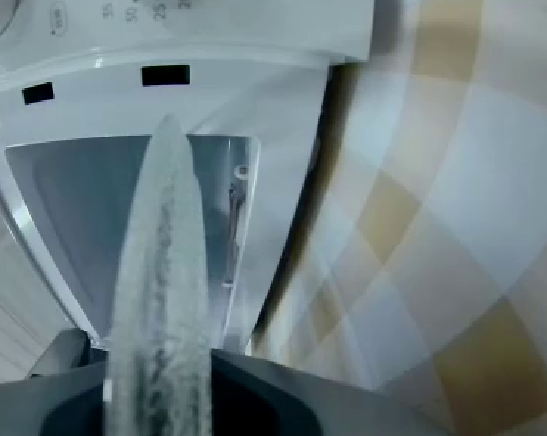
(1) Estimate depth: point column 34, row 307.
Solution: Point column 34, row 307 has a depth from the camera of 1.499 meters.
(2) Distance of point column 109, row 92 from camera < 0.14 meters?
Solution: yes
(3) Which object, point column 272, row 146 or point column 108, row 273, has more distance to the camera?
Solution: Comparing how far point column 272, row 146 and point column 108, row 273 are from the camera, the farther is point column 108, row 273.
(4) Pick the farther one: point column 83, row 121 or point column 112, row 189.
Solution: In this photo, of point column 83, row 121 and point column 112, row 189, the more distant one is point column 112, row 189.
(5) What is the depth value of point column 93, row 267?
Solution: The depth of point column 93, row 267 is 0.217 meters.
